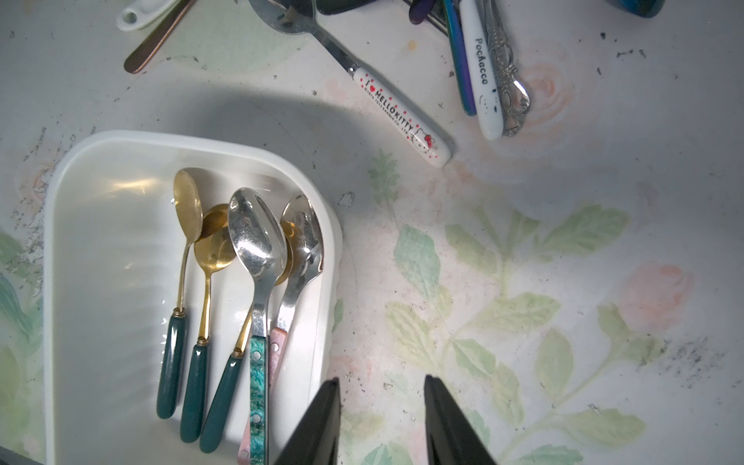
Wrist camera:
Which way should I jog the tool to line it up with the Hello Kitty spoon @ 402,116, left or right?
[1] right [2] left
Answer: 1
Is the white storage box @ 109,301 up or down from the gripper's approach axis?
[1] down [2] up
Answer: 1
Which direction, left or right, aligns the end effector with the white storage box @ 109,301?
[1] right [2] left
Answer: 2
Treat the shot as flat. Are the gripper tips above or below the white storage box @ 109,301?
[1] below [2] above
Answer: 1
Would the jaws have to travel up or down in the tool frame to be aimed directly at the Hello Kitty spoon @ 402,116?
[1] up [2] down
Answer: 1
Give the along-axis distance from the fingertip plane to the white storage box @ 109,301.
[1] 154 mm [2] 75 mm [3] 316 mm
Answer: 2
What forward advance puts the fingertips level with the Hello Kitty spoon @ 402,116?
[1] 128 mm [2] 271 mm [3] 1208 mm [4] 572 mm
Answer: 1
